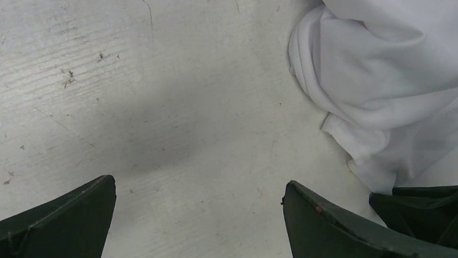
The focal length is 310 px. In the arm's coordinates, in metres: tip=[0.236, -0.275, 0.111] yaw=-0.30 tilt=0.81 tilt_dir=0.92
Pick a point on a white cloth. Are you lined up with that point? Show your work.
White cloth: at (375, 54)
Going straight down, the gripper lands at: (162, 156)
Offset right in the picture ≈ 0.127 m
Offset up in the picture ≈ 0.072 m
Picture right, in the arm's axes = (cos(yaw), sin(yaw)) = (cos(-0.30), sin(-0.30)) = (0.955, -0.296)
Picture up, in the arm's axes = (-sin(yaw), cos(yaw)) = (0.296, 0.955)
Move = offset right × picture right + offset up × picture up = 0.127 × (0.955, -0.296) + 0.072 × (0.296, 0.955) = (0.143, 0.031) m
New position = tip + move = (0.236, -0.275) + (0.143, 0.031) = (0.379, -0.244) m
Distance to move = √(0.143² + 0.031²) = 0.146 m
Lined up (within 0.02 m)? 0.146 ≥ 0.02, so no
